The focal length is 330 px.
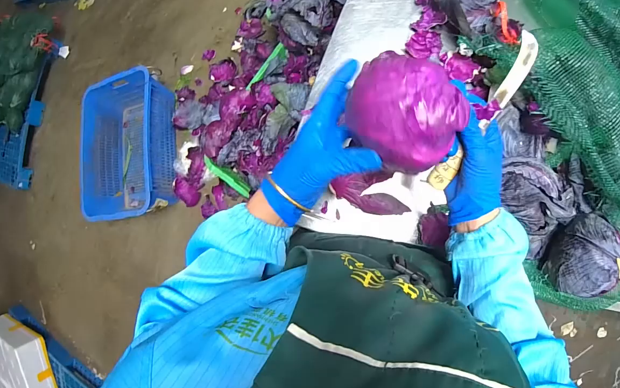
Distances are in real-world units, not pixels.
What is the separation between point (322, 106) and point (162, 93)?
122.8 centimetres

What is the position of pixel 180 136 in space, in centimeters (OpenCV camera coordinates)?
(-62.2, -26.6, 147.1)

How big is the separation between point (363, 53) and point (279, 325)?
50.0cm

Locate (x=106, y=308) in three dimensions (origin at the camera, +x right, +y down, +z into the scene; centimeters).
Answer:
(-123.8, 65.6, 161.0)

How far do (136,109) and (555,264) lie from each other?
1784 mm

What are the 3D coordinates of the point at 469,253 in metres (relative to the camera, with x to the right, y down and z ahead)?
(0.164, 0.063, 0.311)

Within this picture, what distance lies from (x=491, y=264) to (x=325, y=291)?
0.188 m

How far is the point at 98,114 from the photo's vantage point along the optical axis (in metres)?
1.226

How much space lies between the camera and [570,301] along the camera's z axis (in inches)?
16.00

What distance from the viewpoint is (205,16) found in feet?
4.626

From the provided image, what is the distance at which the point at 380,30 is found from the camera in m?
0.549

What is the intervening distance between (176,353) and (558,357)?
1.192 ft

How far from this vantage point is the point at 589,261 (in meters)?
0.371

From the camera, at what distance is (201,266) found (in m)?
0.351

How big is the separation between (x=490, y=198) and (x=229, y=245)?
0.270 meters

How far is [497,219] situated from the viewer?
1.001 feet

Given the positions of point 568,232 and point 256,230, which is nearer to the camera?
point 256,230

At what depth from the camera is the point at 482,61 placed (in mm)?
497

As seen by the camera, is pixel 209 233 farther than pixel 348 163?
Yes

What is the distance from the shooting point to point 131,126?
4.883ft
